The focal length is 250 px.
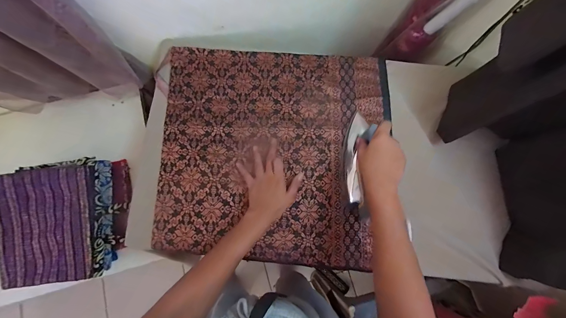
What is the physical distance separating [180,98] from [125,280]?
5.020 feet

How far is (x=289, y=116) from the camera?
57.4 cm

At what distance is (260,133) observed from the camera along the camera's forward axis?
56.5 cm

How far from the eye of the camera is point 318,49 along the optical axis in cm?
80.5

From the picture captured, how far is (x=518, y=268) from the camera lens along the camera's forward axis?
47.0 centimetres

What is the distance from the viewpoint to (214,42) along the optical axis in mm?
658

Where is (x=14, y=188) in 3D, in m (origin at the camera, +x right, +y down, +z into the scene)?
(-0.575, 0.064, 0.546)

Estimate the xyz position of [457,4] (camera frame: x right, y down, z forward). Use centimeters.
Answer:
(41.0, -36.1, 59.7)

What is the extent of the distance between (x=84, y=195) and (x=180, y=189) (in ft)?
0.753

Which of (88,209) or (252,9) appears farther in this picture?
(252,9)

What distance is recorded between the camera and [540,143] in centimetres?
43.4

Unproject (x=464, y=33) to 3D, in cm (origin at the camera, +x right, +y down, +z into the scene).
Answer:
(45.9, -31.9, 64.5)

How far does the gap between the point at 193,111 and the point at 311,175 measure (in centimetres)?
30.1

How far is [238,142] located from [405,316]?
0.420m

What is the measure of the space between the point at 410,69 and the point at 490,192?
1.043 feet

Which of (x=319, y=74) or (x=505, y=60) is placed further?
(x=319, y=74)

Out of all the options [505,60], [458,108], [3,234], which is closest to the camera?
[505,60]

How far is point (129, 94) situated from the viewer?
70.2 cm

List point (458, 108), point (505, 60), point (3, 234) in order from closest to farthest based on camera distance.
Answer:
1. point (505, 60)
2. point (458, 108)
3. point (3, 234)

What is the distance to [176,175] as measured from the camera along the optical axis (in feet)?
1.786

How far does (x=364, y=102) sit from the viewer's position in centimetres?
57.8

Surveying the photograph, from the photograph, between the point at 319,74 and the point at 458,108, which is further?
the point at 319,74

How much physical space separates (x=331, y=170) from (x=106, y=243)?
543mm
